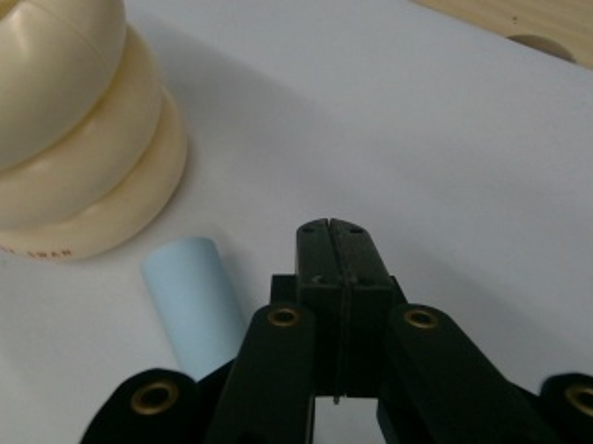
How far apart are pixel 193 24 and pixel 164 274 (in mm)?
166

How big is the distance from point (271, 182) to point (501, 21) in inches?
7.14

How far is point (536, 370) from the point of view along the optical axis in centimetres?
14.5

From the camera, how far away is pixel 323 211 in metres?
0.18

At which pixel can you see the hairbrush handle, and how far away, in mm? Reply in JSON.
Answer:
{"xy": [191, 302], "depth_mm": 145}

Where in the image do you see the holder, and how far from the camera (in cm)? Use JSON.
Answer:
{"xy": [36, 121], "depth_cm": 11.1}

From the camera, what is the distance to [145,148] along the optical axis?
6.14 inches

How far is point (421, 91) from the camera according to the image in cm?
20.3

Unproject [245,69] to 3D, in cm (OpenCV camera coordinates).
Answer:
(-2.8, -8.4, 22.0)

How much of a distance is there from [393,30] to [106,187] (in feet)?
0.56

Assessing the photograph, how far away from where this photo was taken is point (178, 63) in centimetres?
22.7

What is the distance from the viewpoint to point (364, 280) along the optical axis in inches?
3.00

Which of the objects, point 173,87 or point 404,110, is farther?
point 173,87

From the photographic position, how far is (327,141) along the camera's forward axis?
0.643 ft

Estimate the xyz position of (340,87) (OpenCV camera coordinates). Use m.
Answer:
(0.023, -0.070, 0.209)

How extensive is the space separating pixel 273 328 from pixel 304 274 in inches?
0.57

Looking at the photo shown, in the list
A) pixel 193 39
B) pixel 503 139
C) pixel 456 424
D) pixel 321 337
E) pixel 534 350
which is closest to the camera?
pixel 456 424

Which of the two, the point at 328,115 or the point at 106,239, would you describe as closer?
the point at 106,239

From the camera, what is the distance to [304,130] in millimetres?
200
